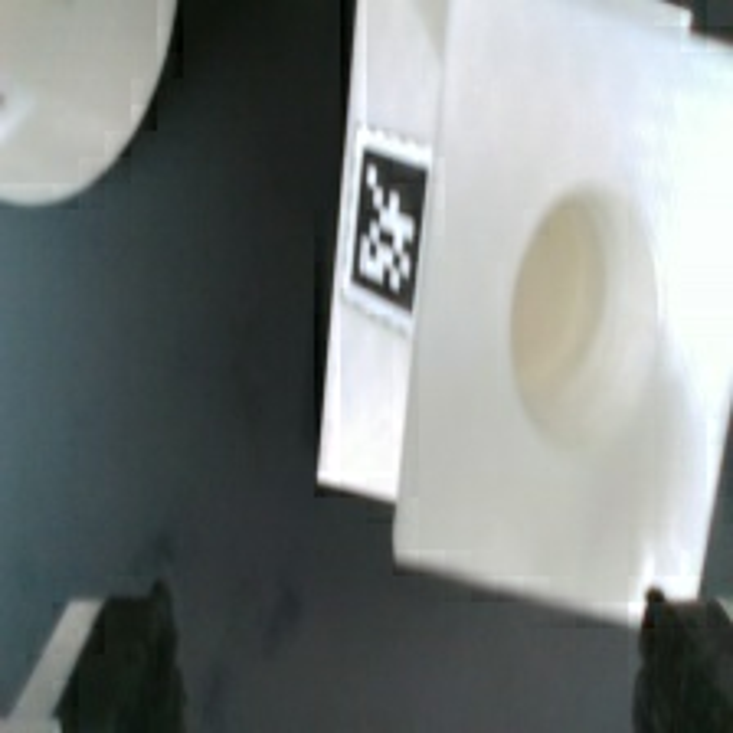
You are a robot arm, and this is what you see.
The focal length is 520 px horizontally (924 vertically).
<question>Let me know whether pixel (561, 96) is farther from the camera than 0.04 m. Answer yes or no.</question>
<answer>Yes.</answer>
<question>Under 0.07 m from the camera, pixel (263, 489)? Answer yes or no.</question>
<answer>No.</answer>
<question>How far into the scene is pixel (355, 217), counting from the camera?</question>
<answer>0.136 m.</answer>
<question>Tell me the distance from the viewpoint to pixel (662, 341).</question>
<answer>0.091 m.</answer>
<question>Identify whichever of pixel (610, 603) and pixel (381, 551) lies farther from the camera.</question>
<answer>Pixel (381, 551).</answer>
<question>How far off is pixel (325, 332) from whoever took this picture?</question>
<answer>0.151 m.</answer>
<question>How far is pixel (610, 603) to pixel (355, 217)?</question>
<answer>0.078 m.</answer>
